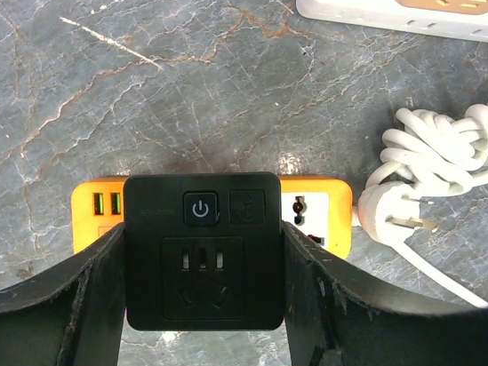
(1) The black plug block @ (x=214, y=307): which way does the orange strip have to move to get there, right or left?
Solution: right
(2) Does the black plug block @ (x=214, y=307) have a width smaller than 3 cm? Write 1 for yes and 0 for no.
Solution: 0
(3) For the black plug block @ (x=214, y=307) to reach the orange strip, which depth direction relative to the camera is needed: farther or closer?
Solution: farther
